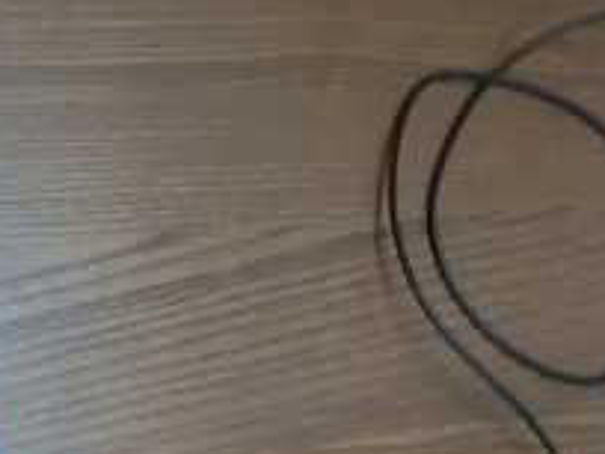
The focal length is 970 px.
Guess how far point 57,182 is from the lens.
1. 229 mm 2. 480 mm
2. 480 mm
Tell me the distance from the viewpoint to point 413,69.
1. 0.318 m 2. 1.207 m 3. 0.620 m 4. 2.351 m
3. 0.620 m
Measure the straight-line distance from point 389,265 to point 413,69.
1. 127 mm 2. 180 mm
1. 127 mm
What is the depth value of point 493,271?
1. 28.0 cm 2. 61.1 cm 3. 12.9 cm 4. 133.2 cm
2. 61.1 cm
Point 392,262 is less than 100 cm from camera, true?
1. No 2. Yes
2. Yes
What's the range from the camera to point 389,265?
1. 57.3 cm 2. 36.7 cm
1. 57.3 cm
